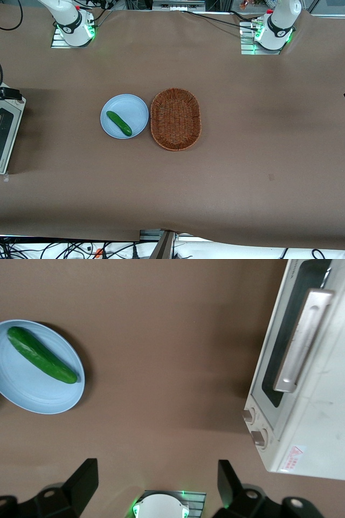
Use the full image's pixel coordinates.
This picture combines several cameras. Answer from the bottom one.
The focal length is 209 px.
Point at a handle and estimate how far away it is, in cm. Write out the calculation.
Pixel: (302, 340)
Endpoints: (281, 391), (322, 289)
Apparent size = sqrt((322 - 281)^2 + (391 - 289)^2) = 110 px
Real size ≈ 13.3 cm
Depth = focal length * real size / apparent size = 209 * 13.3 / 110 = 25.3 cm
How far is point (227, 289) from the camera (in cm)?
40.9
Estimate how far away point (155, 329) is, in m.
0.445
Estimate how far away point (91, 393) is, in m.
0.516
